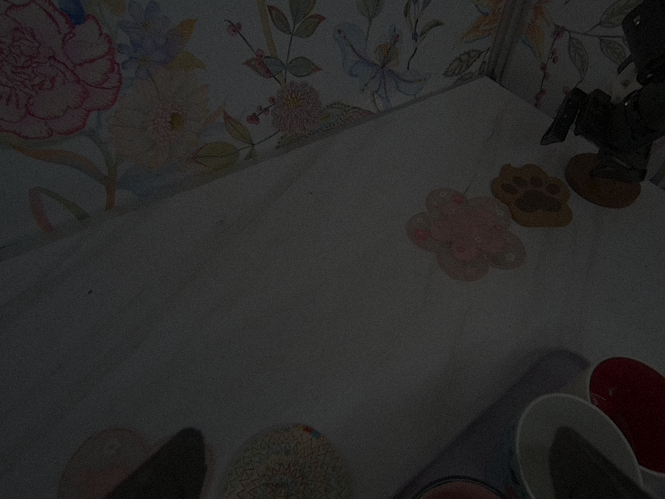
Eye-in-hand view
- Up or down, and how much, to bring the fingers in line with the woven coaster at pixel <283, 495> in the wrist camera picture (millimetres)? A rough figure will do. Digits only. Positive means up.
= -217
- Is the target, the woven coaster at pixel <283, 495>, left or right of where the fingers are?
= left
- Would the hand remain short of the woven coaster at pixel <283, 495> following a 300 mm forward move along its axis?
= No.
